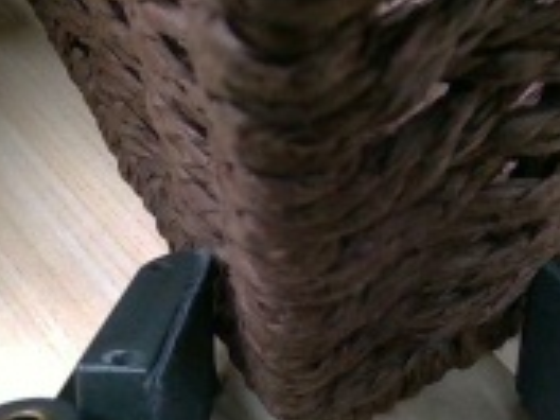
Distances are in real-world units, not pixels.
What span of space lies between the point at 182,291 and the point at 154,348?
0.043 feet

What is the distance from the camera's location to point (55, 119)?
0.138 meters

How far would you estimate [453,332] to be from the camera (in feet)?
0.271

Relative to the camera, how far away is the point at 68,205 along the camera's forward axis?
126 mm

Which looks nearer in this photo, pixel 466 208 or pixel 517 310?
pixel 466 208

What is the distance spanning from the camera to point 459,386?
0.097 m

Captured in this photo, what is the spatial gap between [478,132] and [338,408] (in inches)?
1.74

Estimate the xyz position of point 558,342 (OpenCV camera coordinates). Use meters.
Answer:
(0.033, 0.016, 0.079)

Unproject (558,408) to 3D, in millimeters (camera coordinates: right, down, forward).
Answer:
(33, 23, 79)

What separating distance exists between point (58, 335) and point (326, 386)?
0.176 ft

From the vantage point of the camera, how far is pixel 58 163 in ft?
0.432

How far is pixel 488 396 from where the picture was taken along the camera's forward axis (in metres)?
0.098

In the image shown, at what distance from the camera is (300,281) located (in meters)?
0.059

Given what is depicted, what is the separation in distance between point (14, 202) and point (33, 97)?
0.026 m

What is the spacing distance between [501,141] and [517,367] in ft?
0.151

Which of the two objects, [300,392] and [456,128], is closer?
[456,128]

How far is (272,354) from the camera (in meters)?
0.070

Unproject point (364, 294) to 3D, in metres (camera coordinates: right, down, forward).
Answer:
(0.008, 0.008, 0.065)

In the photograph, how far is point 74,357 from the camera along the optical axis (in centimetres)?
10.8
